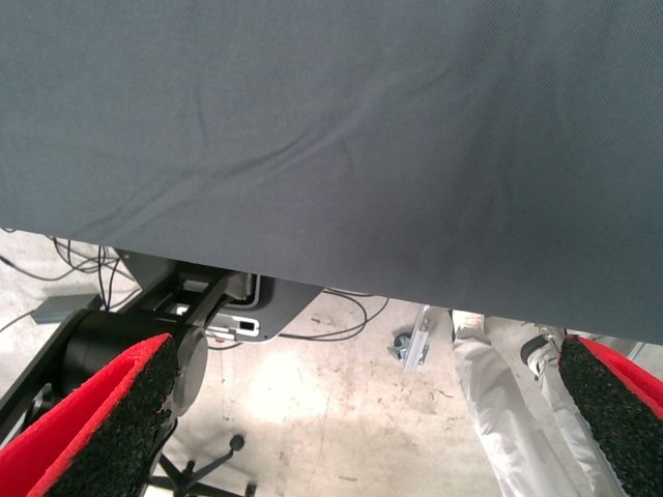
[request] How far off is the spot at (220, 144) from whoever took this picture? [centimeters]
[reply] ~21.4 cm
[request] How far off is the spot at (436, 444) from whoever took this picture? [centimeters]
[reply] ~174.4 cm
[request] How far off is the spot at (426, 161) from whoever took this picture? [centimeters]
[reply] ~21.2 cm
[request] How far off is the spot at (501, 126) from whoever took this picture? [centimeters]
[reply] ~20.0 cm
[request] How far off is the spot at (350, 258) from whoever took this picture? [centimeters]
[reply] ~24.7 cm
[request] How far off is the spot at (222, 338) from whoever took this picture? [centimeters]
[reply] ~105.9 cm
